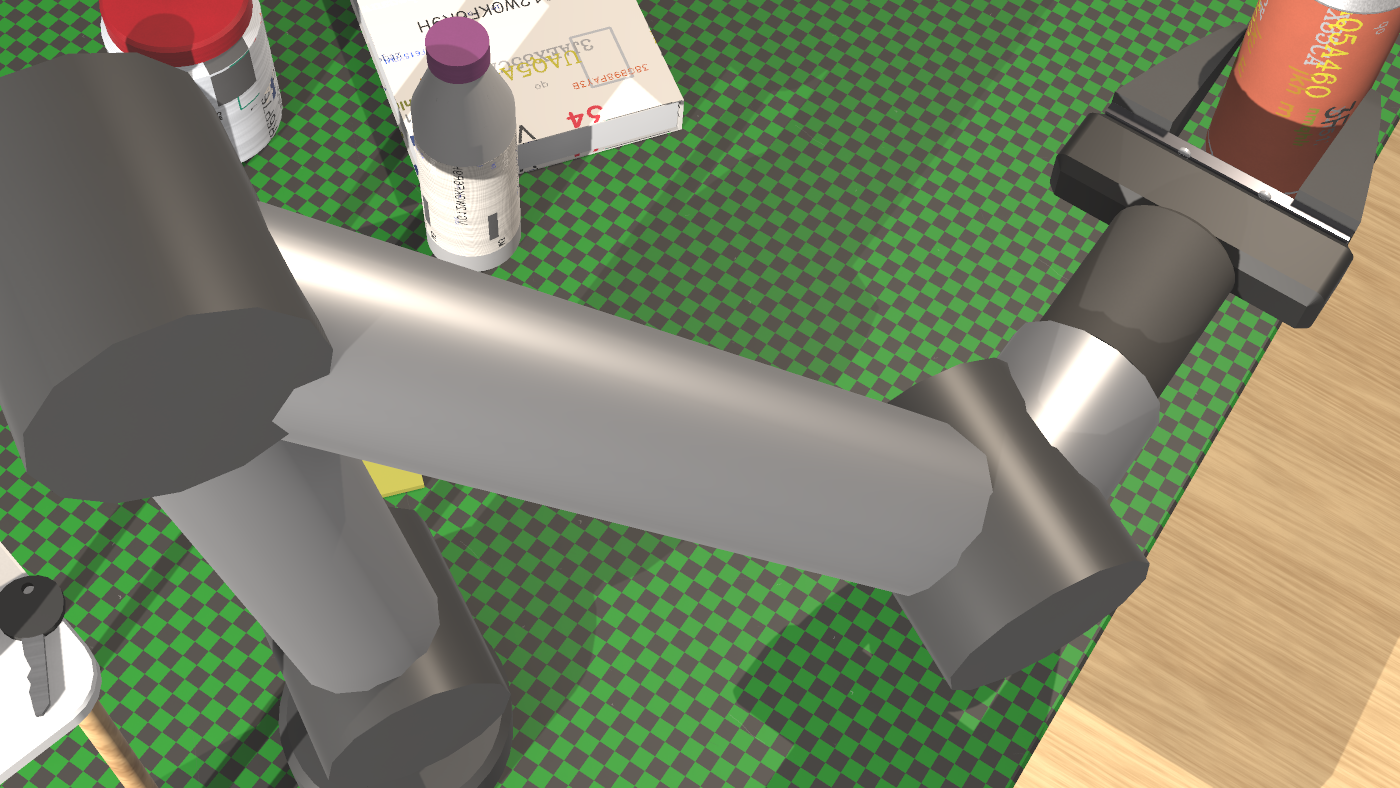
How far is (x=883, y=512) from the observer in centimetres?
56.7

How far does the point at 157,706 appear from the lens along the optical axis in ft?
2.748

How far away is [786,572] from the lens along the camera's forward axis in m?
0.890

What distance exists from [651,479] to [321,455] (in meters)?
0.104

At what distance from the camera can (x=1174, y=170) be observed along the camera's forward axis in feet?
2.221

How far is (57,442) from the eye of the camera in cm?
43.4

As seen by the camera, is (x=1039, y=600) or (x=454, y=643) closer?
(x=1039, y=600)

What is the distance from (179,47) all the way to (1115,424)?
524mm

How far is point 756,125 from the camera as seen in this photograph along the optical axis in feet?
3.363

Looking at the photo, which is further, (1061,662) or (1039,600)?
(1061,662)

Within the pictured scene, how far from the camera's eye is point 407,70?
0.995 metres

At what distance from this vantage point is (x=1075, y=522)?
58.9cm

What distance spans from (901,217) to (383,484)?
32.3cm

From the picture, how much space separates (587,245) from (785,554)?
44.0 centimetres

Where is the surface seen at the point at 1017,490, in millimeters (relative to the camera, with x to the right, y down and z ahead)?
(105, 32, 592)

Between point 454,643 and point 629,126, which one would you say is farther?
point 629,126

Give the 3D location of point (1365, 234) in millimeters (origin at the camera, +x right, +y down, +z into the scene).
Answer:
(680, -163, 1836)
